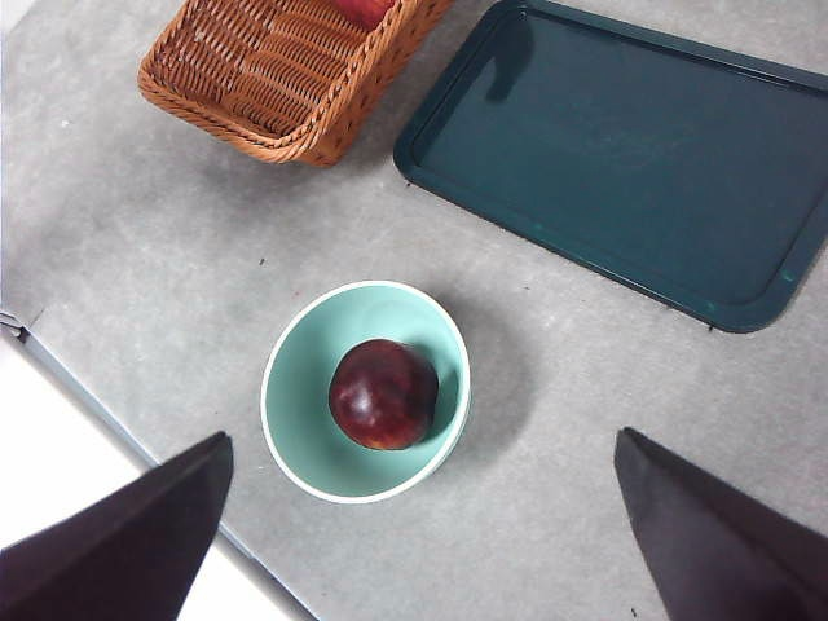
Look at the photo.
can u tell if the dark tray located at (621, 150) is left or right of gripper right
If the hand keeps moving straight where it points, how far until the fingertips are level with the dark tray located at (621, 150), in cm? 27.4
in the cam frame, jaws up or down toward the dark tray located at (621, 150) up
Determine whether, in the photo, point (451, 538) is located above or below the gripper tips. below
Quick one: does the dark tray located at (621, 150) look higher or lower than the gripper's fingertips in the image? higher
